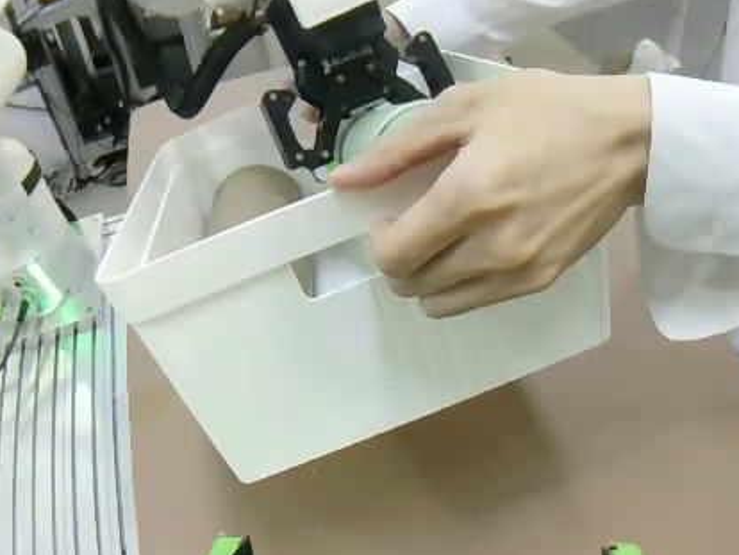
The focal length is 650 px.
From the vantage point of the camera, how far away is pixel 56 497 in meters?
0.687

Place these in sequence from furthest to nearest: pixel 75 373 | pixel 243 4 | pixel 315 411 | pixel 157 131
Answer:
1. pixel 157 131
2. pixel 75 373
3. pixel 243 4
4. pixel 315 411

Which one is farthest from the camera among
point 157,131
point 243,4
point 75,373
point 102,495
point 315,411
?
point 157,131

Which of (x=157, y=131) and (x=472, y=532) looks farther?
(x=157, y=131)

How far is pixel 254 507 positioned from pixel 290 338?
23.8 cm

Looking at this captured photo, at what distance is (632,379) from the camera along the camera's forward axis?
1.854 feet

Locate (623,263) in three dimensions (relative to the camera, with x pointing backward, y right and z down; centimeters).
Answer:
(-66.7, 28.0, -2.1)

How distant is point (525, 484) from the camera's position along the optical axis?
0.505m

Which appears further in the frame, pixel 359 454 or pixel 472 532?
pixel 359 454

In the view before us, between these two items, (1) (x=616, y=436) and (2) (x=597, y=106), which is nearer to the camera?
(2) (x=597, y=106)

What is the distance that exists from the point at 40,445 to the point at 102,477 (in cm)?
11.8

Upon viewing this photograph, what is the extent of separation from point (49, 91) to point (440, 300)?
94.97 inches

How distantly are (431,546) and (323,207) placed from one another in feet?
1.007

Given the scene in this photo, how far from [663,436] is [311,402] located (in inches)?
13.33

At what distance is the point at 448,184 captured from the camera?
0.268 meters

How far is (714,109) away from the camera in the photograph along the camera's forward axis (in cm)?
25.5

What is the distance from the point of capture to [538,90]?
27.5cm

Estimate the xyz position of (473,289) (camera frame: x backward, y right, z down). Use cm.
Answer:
(-29.2, 4.8, 0.5)

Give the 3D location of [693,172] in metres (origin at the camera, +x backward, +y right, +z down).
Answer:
(-0.259, 0.144, -0.051)

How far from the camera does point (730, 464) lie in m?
0.491

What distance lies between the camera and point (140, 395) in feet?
2.005

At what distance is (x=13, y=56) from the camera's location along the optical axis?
2.313 feet

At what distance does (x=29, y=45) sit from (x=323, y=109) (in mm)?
2160
